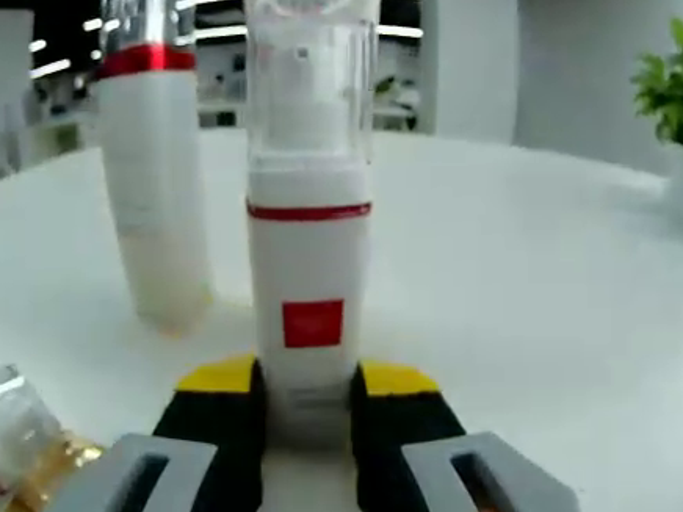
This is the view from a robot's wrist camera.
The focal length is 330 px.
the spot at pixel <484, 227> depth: 29 centimetres
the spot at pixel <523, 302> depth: 19 centimetres
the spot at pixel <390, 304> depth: 18 centimetres
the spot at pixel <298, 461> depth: 10 centimetres
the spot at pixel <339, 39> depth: 6 centimetres
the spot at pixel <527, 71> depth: 287 centimetres
